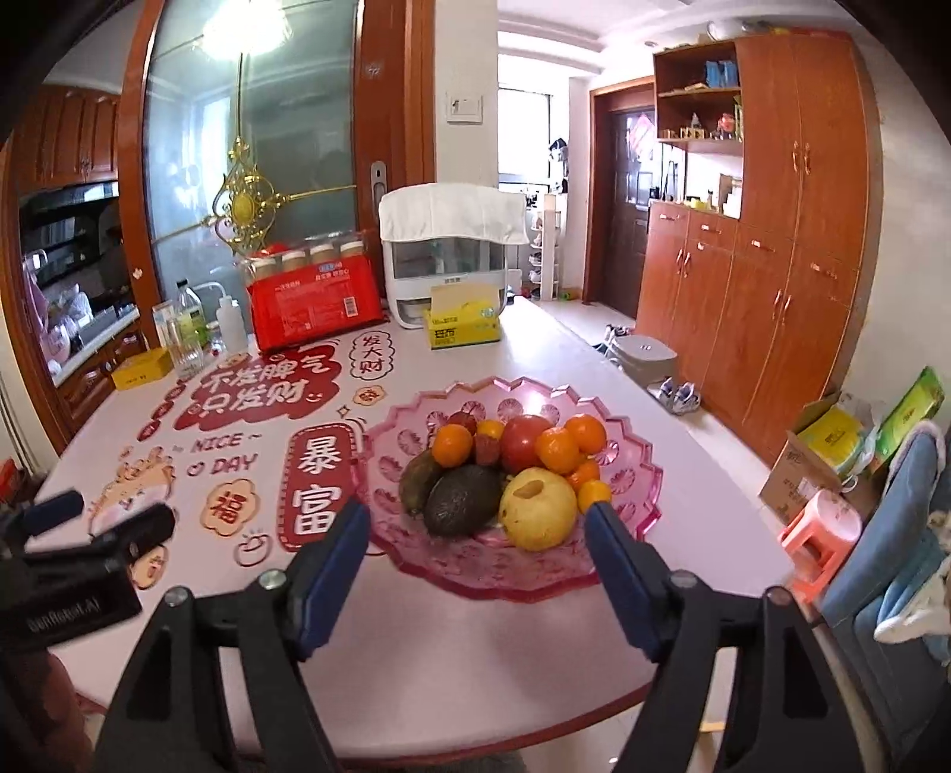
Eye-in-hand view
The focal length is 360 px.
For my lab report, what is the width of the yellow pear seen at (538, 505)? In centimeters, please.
about 6.6 cm

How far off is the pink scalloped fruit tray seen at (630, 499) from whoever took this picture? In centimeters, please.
about 29.2 cm

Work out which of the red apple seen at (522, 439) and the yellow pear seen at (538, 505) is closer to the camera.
the yellow pear

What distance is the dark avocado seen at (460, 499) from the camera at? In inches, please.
about 11.8 in

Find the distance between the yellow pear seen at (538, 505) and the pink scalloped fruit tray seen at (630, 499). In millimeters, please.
about 88 mm

